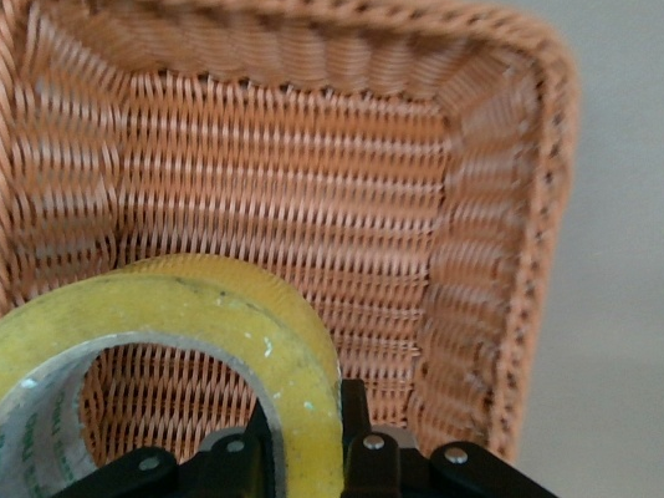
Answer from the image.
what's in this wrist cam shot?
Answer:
A black gripper is holding a roll of yellow tape over an empty brown woven basket on a plain grey surface.
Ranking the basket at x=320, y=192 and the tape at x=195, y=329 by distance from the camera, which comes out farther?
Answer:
The basket is the more distant one.
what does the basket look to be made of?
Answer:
Wicker or wicker-look plastic
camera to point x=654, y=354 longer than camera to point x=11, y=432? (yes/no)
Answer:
yes
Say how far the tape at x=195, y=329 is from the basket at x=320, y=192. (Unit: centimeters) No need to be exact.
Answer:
Somewhere around 15 centimeters.
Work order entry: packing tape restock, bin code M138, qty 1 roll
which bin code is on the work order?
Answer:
M138
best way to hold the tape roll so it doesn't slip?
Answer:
Pinch the ring wall, one finger inside
